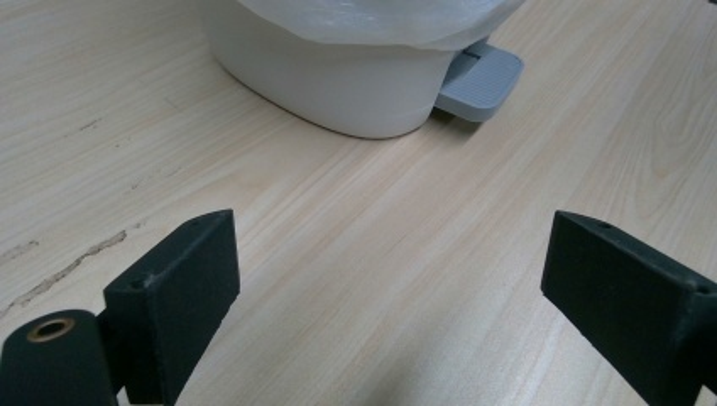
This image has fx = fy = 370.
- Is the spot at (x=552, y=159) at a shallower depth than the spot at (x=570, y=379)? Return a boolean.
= False
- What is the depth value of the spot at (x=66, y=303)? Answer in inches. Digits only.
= 6.1
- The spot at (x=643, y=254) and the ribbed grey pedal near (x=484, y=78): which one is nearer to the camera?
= spot at (x=643, y=254)
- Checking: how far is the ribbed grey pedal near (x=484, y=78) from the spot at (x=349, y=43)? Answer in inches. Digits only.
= 4.2
